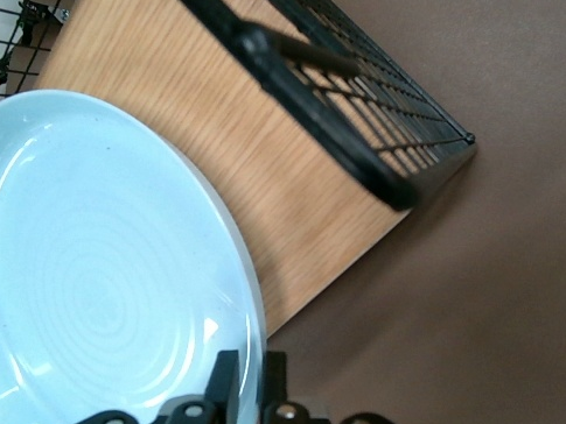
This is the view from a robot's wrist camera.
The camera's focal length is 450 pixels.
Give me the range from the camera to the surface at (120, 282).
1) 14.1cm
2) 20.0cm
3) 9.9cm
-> 2) 20.0cm
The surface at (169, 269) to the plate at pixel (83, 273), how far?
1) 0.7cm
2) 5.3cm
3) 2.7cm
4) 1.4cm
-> 2) 5.3cm
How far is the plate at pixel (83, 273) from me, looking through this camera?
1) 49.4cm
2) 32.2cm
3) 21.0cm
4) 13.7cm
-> 3) 21.0cm
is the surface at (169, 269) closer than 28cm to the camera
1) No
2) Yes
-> 2) Yes
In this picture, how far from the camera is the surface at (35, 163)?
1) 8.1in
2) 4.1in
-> 1) 8.1in
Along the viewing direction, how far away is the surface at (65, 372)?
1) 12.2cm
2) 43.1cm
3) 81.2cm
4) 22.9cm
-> 4) 22.9cm
